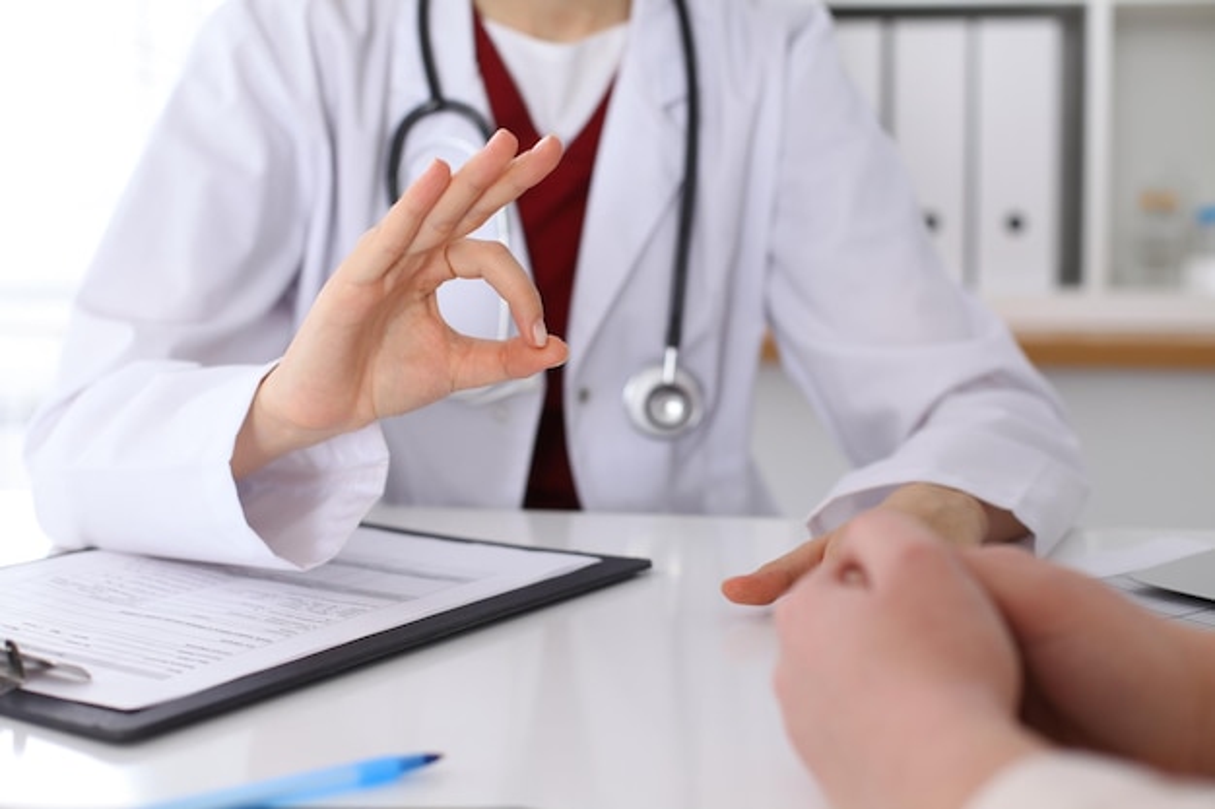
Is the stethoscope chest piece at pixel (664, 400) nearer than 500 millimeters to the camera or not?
No
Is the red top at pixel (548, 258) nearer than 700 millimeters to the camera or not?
No
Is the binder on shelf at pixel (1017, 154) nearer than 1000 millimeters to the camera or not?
No
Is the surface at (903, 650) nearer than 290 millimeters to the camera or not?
No
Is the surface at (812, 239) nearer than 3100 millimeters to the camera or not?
Yes
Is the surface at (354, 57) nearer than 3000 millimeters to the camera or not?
Yes
